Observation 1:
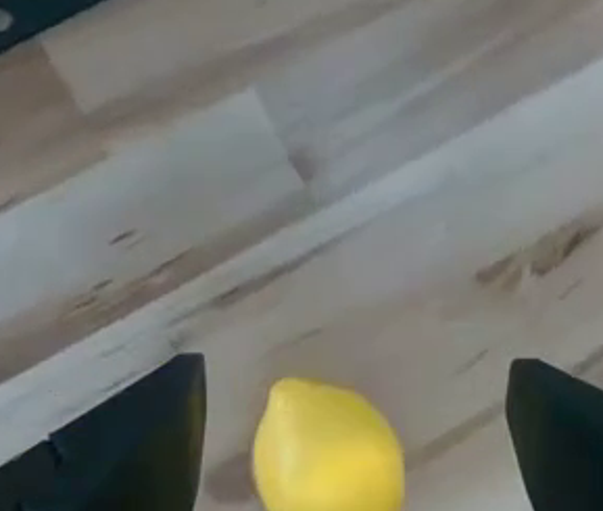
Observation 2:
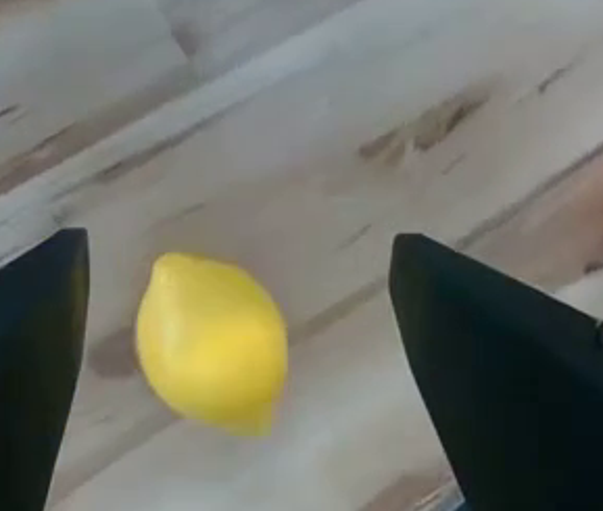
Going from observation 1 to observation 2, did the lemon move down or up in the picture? Up.
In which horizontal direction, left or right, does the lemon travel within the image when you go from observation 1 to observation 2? Left.
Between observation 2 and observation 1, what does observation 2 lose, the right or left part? Left.
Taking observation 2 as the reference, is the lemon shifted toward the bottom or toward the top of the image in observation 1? Toward the bottom.
